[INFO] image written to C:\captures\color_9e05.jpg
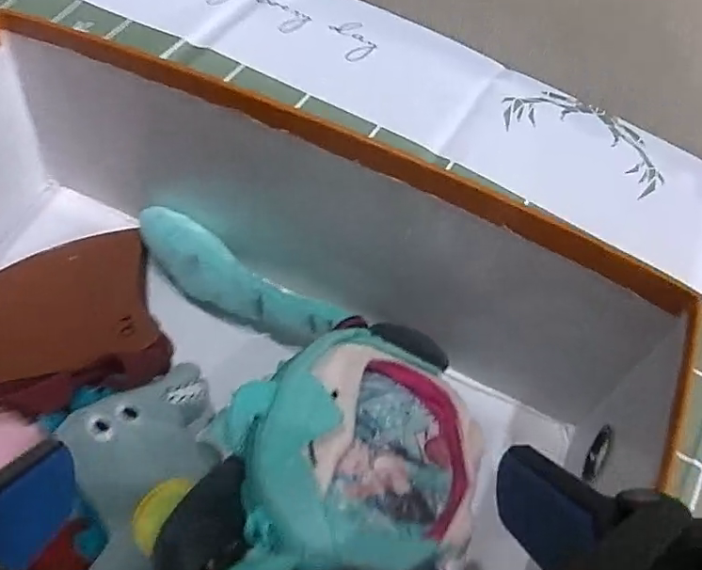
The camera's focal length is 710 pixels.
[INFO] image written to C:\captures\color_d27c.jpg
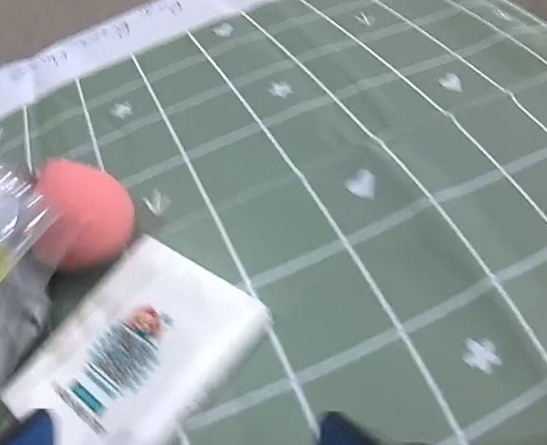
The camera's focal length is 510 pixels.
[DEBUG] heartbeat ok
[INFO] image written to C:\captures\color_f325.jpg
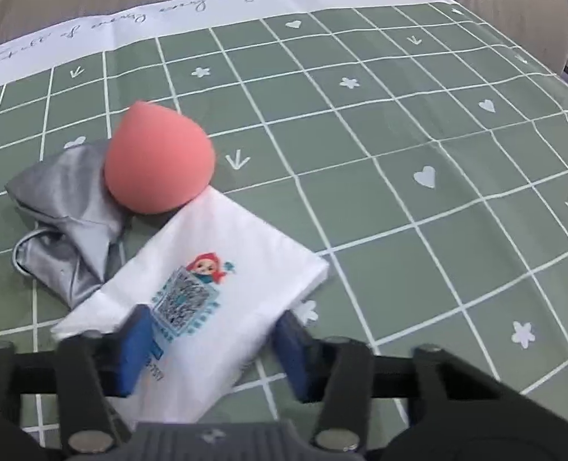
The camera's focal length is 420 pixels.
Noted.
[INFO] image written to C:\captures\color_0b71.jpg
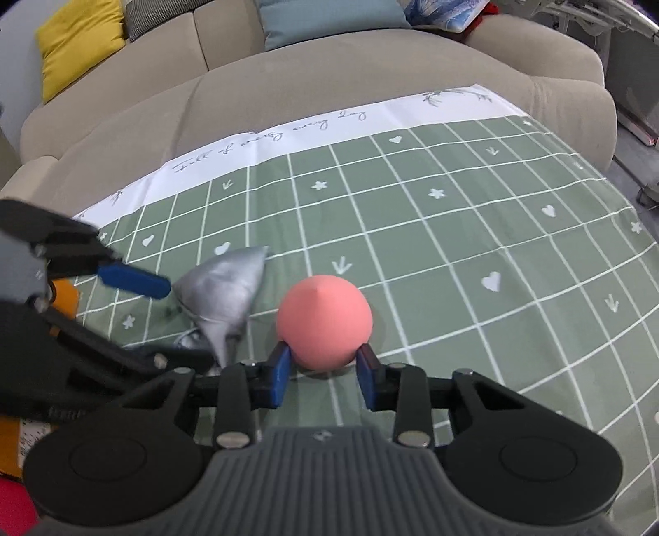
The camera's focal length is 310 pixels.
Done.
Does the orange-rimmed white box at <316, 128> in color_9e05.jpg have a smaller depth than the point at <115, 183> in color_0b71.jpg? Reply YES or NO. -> YES
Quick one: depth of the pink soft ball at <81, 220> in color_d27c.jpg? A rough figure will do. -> ~200 mm
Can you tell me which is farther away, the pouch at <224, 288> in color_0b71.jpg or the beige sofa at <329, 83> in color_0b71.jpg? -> The beige sofa
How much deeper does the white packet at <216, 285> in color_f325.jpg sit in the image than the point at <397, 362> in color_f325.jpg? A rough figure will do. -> ~52 mm
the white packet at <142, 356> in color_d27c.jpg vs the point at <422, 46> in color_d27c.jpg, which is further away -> The point at <422, 46> in color_d27c.jpg
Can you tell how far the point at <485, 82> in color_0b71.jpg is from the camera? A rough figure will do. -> ~398 mm
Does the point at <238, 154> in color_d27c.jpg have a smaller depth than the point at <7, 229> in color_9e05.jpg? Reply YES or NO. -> YES
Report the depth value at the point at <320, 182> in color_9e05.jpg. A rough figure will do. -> ~240 mm
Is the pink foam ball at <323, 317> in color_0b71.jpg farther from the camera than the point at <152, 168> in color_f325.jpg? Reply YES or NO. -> NO
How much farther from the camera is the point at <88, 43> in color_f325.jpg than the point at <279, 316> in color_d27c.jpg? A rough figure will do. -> 108 mm
